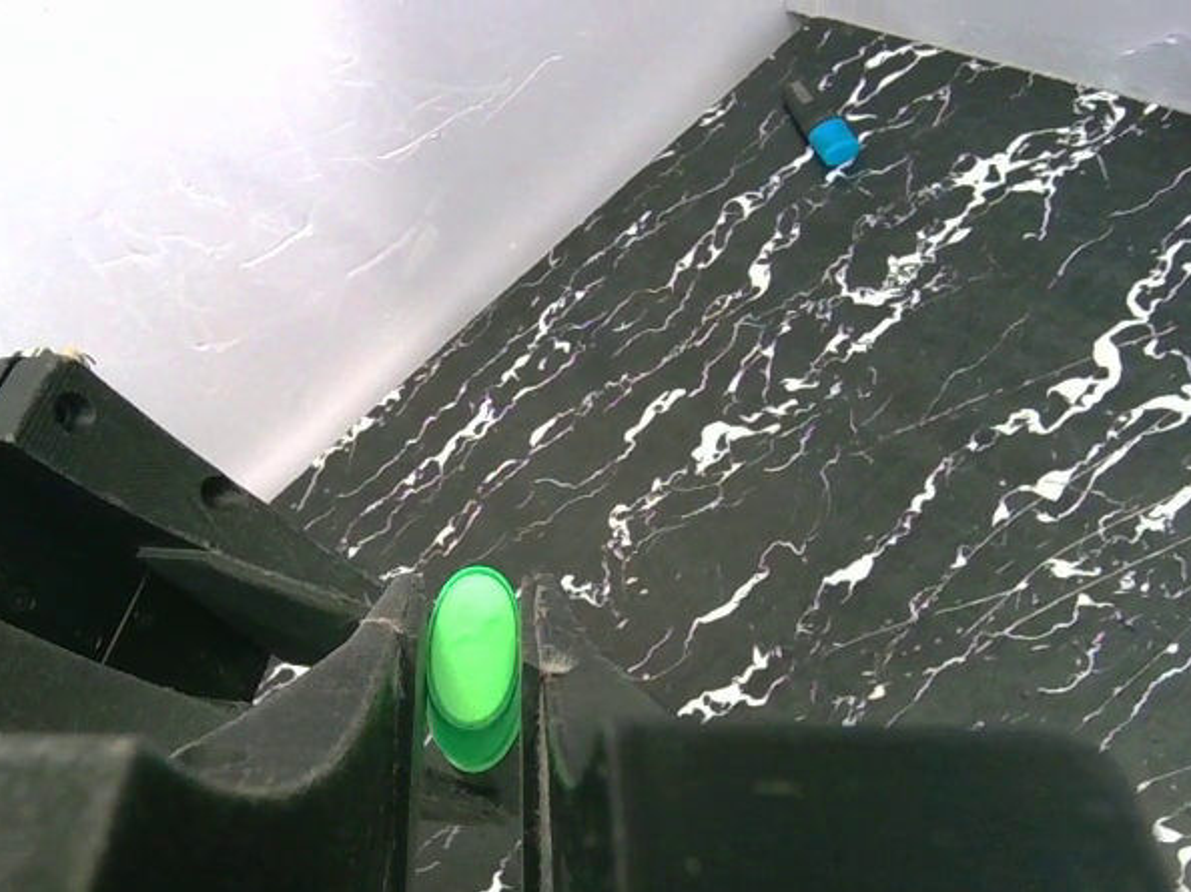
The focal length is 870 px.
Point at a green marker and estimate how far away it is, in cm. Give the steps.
Position in the image: (476, 616)
Edge pixels: (474, 568), (474, 772)
Size in the image = 772 - 568 = 204 px
True size ≈ 3.2 cm
Distance = focal length × true size / size in the image = 870 × 3.2 / 204 = 13.6 cm
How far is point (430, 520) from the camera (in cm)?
63.1
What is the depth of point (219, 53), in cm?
55.0
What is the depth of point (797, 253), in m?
0.607
